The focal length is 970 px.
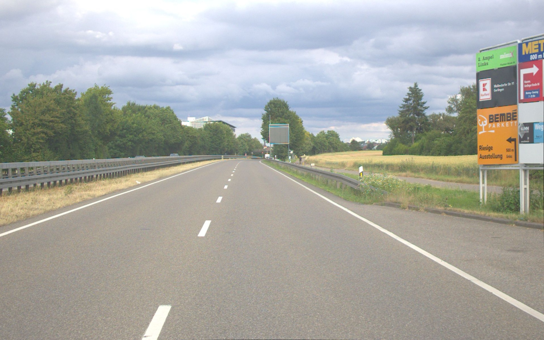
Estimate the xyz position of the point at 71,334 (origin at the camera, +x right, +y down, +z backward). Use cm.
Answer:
(-169, 141, -824)

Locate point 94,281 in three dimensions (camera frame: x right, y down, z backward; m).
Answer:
(-2.08, 1.35, -11.49)

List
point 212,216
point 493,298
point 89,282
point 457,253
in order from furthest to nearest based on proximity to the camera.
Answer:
point 212,216 > point 457,253 > point 89,282 > point 493,298

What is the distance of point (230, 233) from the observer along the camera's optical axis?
18596mm

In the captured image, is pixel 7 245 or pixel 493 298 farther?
pixel 7 245

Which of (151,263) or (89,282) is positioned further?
(151,263)

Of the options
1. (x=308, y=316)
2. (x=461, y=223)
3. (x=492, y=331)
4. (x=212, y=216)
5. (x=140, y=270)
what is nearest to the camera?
(x=492, y=331)

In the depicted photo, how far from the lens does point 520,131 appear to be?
22.3 meters

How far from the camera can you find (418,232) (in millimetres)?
18888

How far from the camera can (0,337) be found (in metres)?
8.01

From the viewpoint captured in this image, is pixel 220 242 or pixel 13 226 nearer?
pixel 220 242

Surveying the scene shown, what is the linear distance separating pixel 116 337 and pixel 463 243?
960cm

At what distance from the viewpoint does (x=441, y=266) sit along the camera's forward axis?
44.0ft

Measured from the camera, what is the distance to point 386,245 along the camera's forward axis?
1634 cm

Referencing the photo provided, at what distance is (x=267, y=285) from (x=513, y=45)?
43.5 ft

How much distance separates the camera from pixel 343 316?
9173 millimetres

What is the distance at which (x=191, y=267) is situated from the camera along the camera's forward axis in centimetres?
1300

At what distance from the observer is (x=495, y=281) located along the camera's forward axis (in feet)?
38.6

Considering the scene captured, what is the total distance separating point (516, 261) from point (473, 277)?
2.09m

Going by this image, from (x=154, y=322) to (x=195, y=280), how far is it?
9.63 ft

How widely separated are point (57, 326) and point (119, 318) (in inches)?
24.6

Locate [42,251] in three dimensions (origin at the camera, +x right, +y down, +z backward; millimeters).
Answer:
(-3446, 1280, -14715)

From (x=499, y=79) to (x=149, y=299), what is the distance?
48.8 ft
